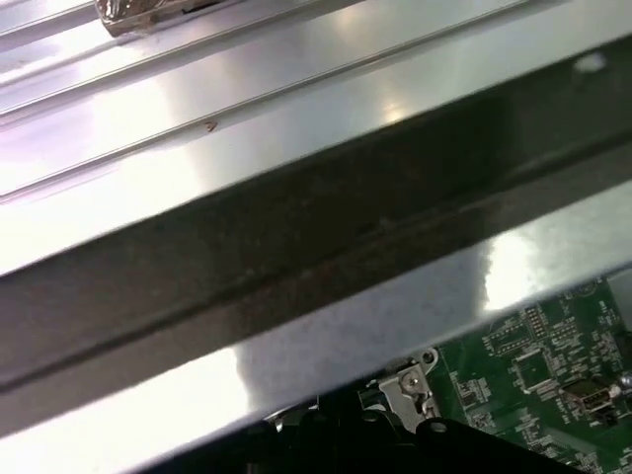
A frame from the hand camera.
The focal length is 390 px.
I'd like the distance from the camera to pixel [187, 17]. (in millimeters) Reply in plain English.

I'd say 206 millimetres.

Q: distance between the small silver bracket located at [410, 390] and pixel [187, 17] in millimeters? Reply in plain English.

It comes to 219 millimetres.

How far away from the viewer does the small silver bracket located at [410, 390] sit in millimeters? Reply in plain English.

Close to 175 millimetres.

Depth to pixel [360, 72], please. (in millimeters) Reply in plain English.

I'd estimate 211 millimetres.

What's the z-distance of the circuit board located at [533, 366] from the camera in millimeters? Reply in plain English.

Approximately 184 millimetres.

Checking: how far is pixel [42, 161] from my camera right now in millimeters? Reply in plain English.

About 200 millimetres from the camera.

Which is farther out, pixel [288, 78] or pixel [330, 446]? Reply in plain English.

My answer is pixel [288, 78].

